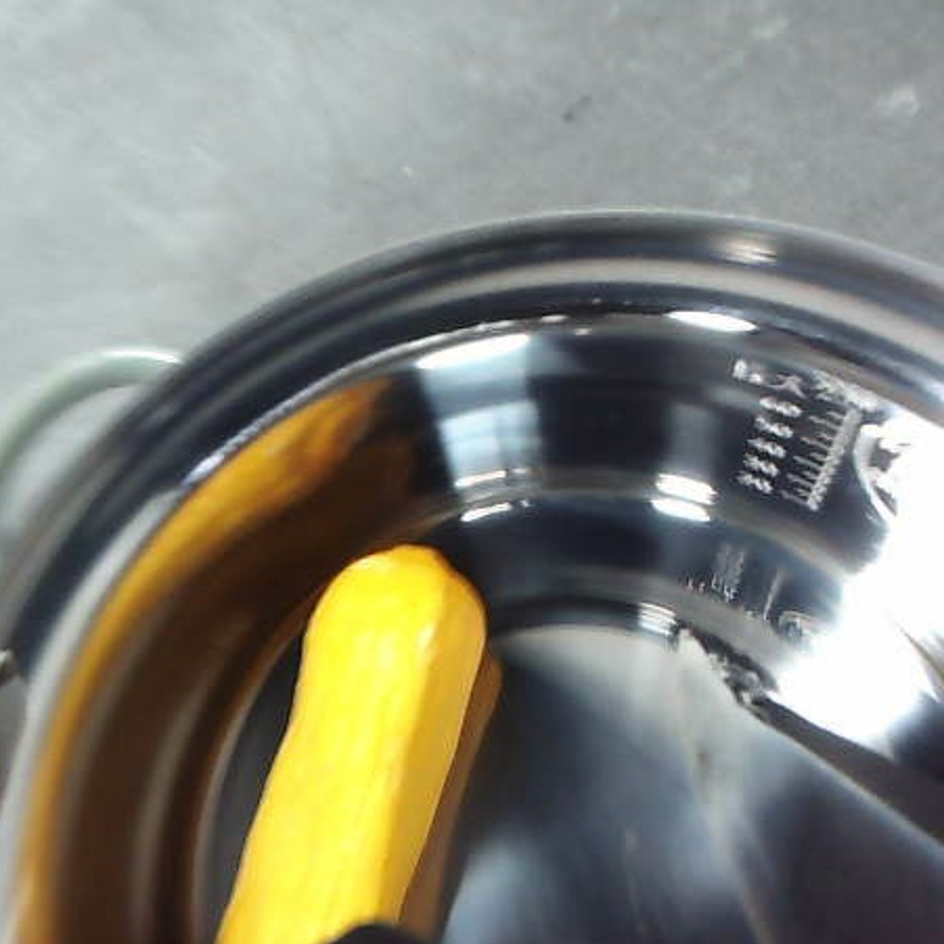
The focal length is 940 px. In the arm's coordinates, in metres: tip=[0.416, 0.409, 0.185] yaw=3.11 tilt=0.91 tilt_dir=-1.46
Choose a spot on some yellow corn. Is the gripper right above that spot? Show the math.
Yellow corn: at (373, 756)
Where the gripper would land: (425, 819)
Offset right in the picture ≈ -0.010 m
Offset up in the picture ≈ 0.012 m
Picture right, in the arm's axes = (cos(yaw), sin(yaw)) = (cos(3.11), sin(3.11)) = (-1.000, 0.032)
Picture up, in the arm's axes = (-sin(yaw), cos(yaw)) = (-0.032, -1.000)
Move = offset right × picture right + offset up × picture up = -0.010 × (-1.000, 0.032) + 0.012 × (-0.032, -1.000) = (0.010, -0.012) m
New position = tip + move = (0.416, 0.409) + (0.010, -0.012) = (0.426, 0.397) m
Length of the move = √(0.010² + (-0.012)²) = 0.016 m
Lined up (within 0.02 m)? 0.016 < 0.02, so yes
